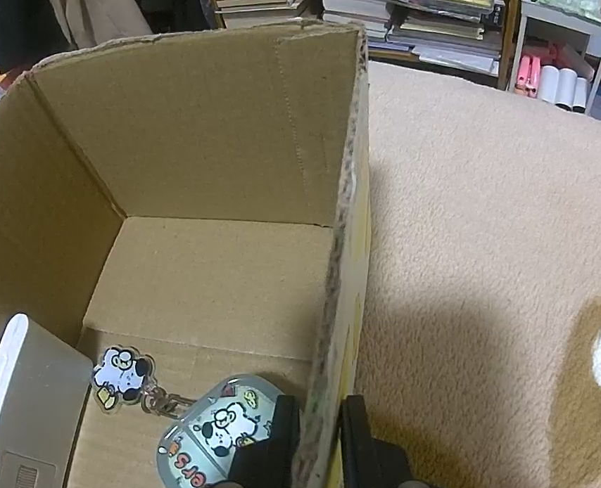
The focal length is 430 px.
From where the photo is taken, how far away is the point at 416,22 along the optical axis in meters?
0.86

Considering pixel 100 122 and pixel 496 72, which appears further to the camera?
pixel 496 72

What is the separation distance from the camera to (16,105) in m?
0.15

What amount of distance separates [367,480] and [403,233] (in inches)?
6.07

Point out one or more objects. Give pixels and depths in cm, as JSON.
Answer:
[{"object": "box", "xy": [207, 169], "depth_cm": 19.2}]

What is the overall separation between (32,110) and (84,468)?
0.524ft

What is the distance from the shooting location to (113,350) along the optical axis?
187 mm

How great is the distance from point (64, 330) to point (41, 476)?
0.07 meters

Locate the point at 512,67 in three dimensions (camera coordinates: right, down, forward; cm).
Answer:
(45.2, -40.0, 81.3)

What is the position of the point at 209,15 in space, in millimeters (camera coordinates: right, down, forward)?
(-231, -582, 972)

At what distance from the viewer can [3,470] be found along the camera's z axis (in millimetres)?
124

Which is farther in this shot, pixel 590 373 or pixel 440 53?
pixel 440 53

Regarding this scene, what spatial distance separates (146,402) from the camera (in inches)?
6.80

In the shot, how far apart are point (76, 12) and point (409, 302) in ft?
3.59

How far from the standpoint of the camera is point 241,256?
210 millimetres

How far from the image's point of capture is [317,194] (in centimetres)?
19.1

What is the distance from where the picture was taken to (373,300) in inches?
7.60

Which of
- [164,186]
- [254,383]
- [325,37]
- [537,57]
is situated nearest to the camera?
[325,37]
